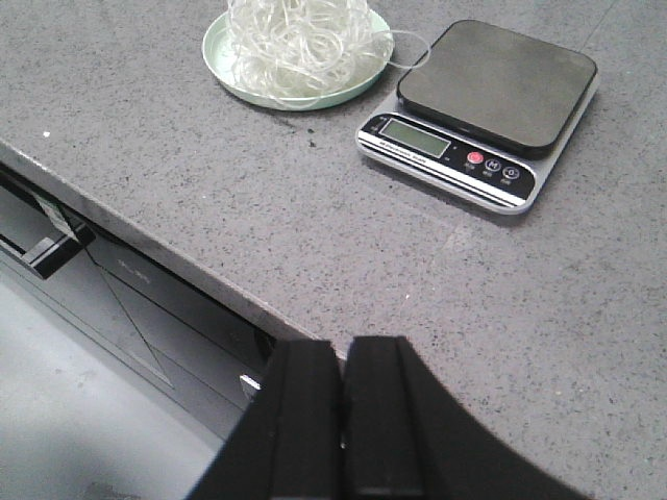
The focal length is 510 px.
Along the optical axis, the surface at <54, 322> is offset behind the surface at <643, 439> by 102.2 cm.
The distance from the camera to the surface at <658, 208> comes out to 39.7 cm.
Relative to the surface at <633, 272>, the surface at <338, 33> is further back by 8.0 cm.
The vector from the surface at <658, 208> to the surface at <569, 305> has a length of 12.5 cm.
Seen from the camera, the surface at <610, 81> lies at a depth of 49.5 cm.
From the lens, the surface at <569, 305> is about 34.5 cm away.
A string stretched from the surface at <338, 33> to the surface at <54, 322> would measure 118.8 cm.
